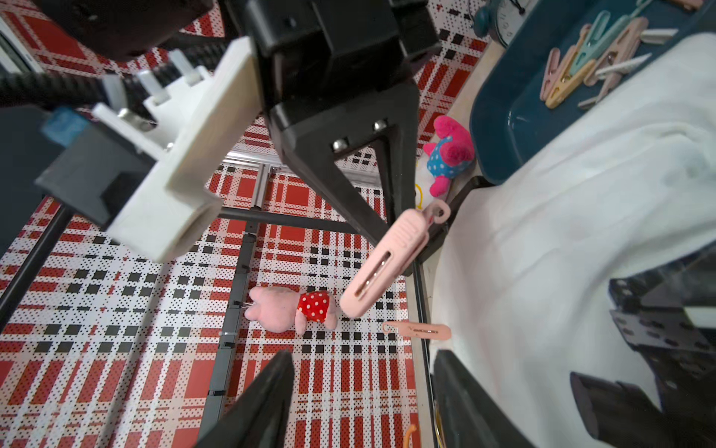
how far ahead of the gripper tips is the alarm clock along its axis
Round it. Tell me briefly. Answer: 15 in.
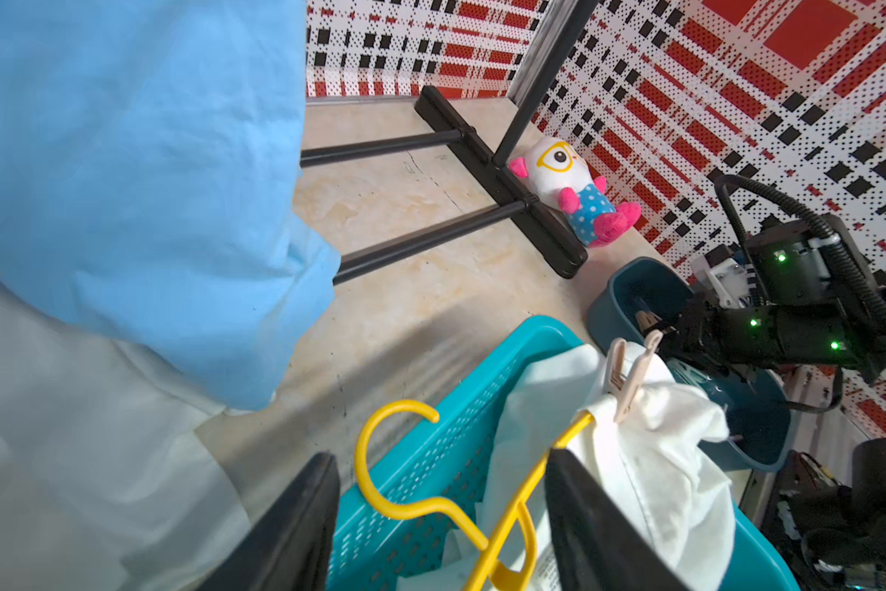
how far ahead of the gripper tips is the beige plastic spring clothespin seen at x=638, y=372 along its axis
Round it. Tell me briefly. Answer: 5 in.
